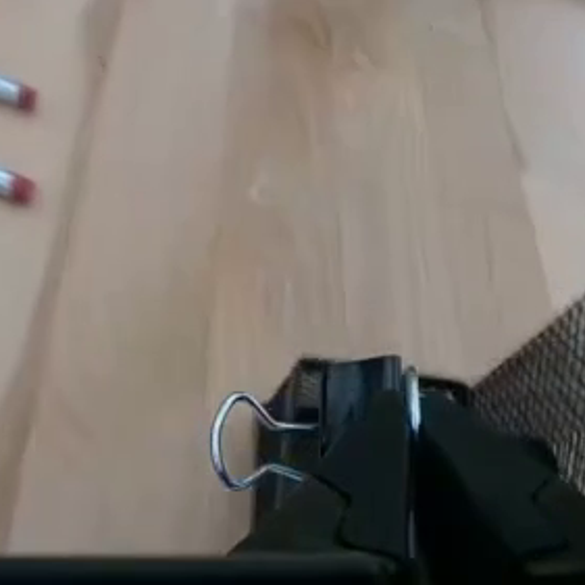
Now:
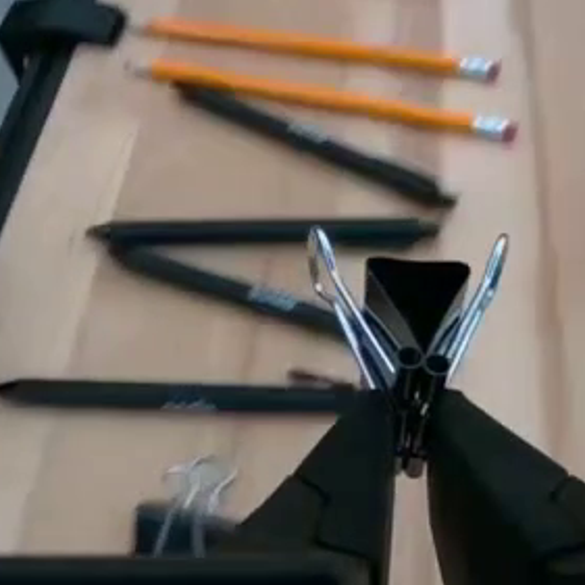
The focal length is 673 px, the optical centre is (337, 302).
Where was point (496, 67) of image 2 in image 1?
[32, 94]
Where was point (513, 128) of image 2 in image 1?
[28, 183]
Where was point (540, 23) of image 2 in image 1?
[122, 47]
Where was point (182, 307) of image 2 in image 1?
out of view
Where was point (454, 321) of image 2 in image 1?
moved
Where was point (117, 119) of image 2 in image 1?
out of view
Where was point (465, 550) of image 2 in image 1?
on the gripper
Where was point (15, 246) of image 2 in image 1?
out of view
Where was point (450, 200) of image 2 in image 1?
out of view
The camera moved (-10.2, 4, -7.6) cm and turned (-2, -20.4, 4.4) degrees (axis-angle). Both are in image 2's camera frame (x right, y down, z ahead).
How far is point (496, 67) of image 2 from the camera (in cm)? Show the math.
In image 1: (32, 94)
Lens distortion: small
Without the rotation = (32, 94) rotated by (2, 20.4, -4.4) degrees = (274, 101)
Parallax in x = 274 - 496 = -222 px
Pixels from centre = 274 - 337 = -63 px
Depth = (focal length * move right - pixels from centre * move ahead) / parallax = (673 * (-10.2) - (-63) * (-7.6)) / (-222) = (-6864.6 - 478.8) / (-222) = -7343.4 / (-222) = 33.1 cm
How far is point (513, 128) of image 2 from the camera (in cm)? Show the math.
In image 1: (28, 183)
Lens distortion: small
Without the rotation = (28, 183) rotated by (2, 20.4, -4.4) degrees = (278, 184)
Parallax in x = 278 - 513 = -235 px
Pixels from centre = 278 - 337 = -59 px
Depth = (focal length * move right - pixels from centre * move ahead) / parallax = (673 * (-10.2) - (-59) * (-7.6)) / (-235) = (-6864.6 - 448.4) / (-235) = -7313 / (-235) = 31.1 cm
